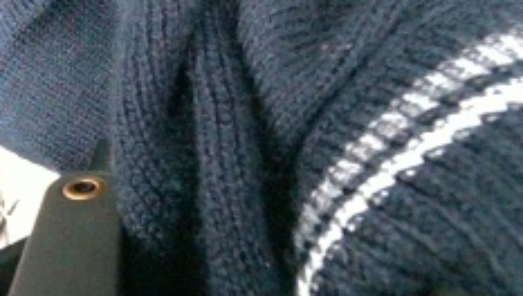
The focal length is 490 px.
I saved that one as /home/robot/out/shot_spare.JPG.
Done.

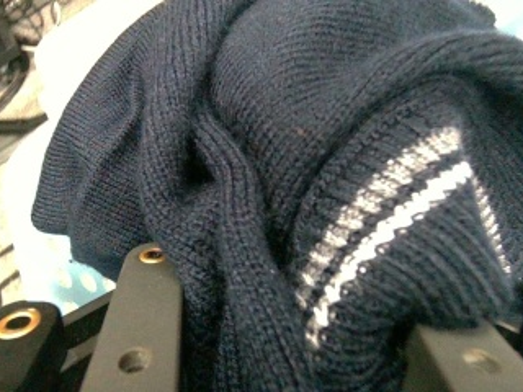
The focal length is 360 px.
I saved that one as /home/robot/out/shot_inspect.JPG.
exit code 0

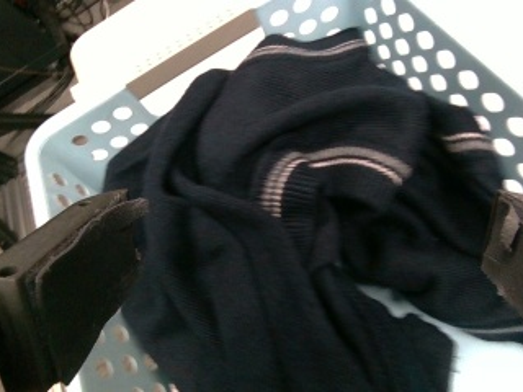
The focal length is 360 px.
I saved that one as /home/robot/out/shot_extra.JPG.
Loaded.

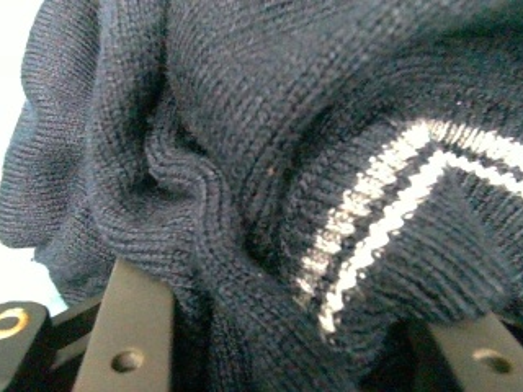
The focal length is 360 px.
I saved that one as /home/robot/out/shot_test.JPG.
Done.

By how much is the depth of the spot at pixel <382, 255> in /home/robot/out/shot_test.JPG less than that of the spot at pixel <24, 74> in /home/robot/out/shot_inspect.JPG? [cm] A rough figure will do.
108cm
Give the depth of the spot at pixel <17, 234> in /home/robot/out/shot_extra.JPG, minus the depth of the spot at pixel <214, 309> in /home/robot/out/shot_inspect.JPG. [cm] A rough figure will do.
103cm
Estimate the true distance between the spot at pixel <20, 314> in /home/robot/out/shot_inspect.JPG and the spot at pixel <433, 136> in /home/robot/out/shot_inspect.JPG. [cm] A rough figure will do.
approximately 8cm
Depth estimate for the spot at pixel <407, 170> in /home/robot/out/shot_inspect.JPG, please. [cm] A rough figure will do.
approximately 6cm
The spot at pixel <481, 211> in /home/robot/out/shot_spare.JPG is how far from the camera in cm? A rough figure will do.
approximately 6cm
